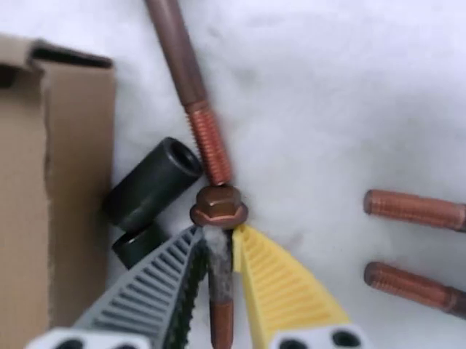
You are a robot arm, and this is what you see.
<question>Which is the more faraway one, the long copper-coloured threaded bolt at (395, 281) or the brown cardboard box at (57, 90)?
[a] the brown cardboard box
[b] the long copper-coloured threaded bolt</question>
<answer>[b] the long copper-coloured threaded bolt</answer>
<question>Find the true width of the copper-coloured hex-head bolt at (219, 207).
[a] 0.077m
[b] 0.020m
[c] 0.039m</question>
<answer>[b] 0.020m</answer>
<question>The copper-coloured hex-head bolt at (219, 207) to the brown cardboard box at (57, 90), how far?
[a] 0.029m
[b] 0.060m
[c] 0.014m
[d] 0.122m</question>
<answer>[b] 0.060m</answer>
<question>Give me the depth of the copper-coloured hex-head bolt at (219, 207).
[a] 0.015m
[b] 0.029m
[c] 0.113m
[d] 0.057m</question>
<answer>[c] 0.113m</answer>
